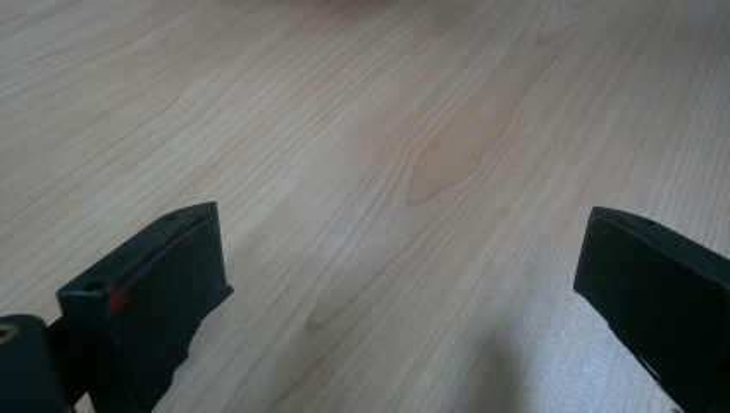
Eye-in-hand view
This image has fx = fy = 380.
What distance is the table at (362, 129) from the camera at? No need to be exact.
7 in, roughly.
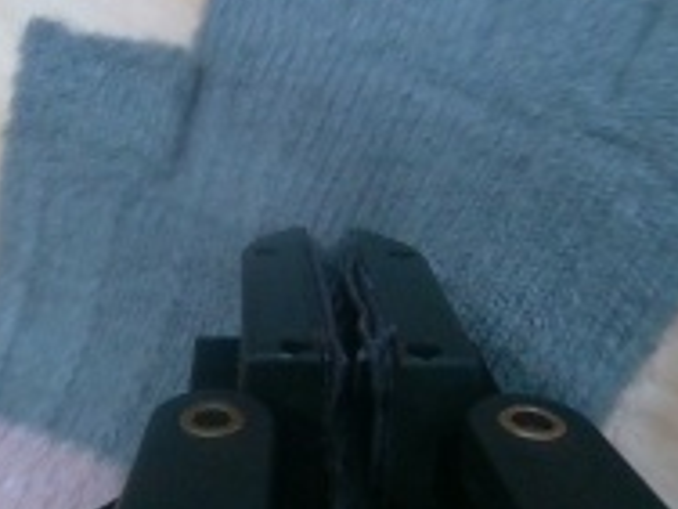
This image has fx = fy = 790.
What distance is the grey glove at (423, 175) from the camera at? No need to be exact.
4 in, roughly.
